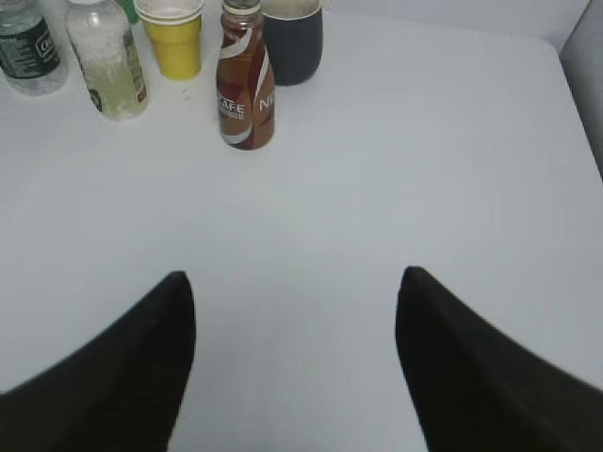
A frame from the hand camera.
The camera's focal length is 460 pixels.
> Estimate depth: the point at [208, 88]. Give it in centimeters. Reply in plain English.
52.5 cm or so.
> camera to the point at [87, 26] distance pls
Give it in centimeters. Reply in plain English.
Maybe 40.2 cm.
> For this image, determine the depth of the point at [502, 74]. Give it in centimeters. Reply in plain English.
I'd estimate 57.3 cm.
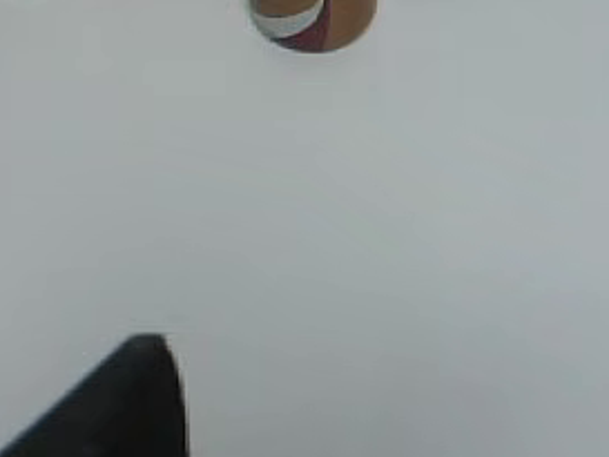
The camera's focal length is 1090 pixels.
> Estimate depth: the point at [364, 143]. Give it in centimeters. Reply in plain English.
43.8 cm or so.
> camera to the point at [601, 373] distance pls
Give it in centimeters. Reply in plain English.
Maybe 37.5 cm.
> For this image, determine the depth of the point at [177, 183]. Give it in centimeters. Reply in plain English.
I'd estimate 43.0 cm.
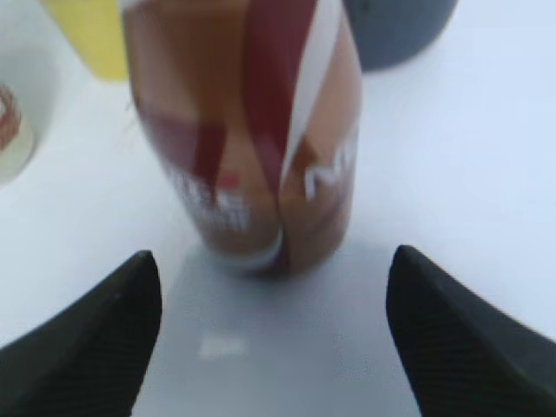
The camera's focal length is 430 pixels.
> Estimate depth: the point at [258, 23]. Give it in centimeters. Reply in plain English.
6.9 cm or so.
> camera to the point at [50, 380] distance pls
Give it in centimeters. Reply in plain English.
Maybe 6.7 cm.
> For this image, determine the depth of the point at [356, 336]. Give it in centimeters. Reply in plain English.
I'd estimate 13.4 cm.
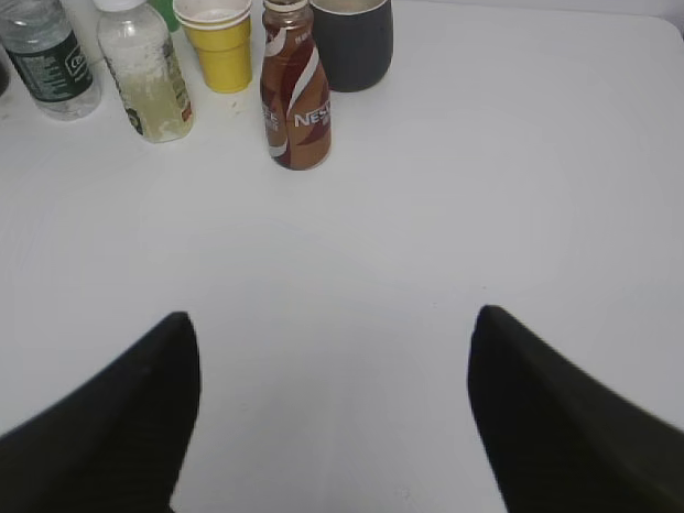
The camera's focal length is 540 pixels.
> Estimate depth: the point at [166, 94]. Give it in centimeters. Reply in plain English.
44.9 cm or so.
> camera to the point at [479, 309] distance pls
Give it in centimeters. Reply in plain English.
Maybe 38.5 cm.
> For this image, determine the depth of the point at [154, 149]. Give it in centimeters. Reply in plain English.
I'd estimate 48.2 cm.
